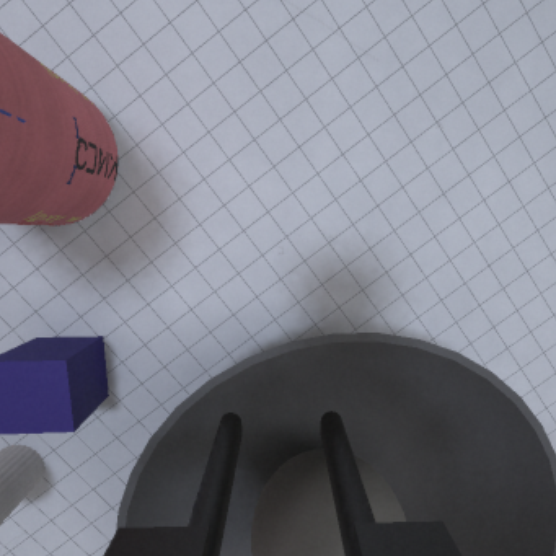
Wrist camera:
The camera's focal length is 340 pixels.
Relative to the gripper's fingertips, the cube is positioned 8.3 centimeters to the left, 0.7 centimeters up and 1.5 centimeters forward.
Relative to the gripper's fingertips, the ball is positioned 0.9 centimeters to the right, 3.1 centimeters down and 0.5 centimeters back.
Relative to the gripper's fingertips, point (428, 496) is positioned 7.0 centimeters to the right, 6.4 centimeters down and 4.3 centimeters forward.
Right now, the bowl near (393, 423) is 7.3 centimeters from the gripper tips.
